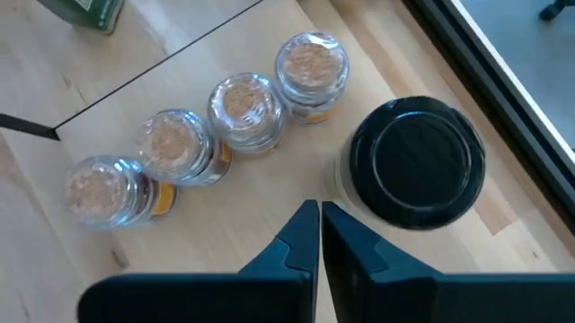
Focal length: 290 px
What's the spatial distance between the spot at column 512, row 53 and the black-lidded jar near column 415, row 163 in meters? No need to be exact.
about 1.29 metres
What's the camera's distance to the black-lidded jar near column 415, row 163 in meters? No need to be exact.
about 0.09 metres
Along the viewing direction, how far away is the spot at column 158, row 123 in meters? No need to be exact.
about 0.14 metres
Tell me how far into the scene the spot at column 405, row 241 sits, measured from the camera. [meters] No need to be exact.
about 0.23 metres
